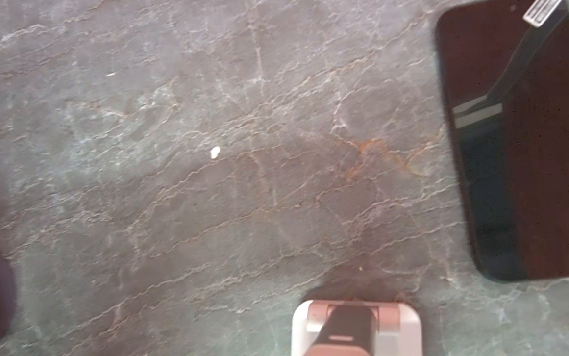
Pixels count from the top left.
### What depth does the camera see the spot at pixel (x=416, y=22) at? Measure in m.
0.202 m.

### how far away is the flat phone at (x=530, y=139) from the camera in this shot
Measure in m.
0.164 m.

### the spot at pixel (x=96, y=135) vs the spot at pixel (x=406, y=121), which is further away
The spot at pixel (x=96, y=135).

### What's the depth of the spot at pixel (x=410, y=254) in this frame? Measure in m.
0.172 m.

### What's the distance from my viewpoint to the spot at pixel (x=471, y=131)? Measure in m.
0.173 m.

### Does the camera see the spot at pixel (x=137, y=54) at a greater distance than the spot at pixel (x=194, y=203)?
Yes.

